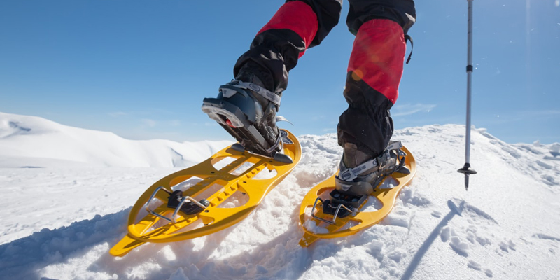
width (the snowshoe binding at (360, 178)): 0.127 m
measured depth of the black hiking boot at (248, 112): 0.782 m
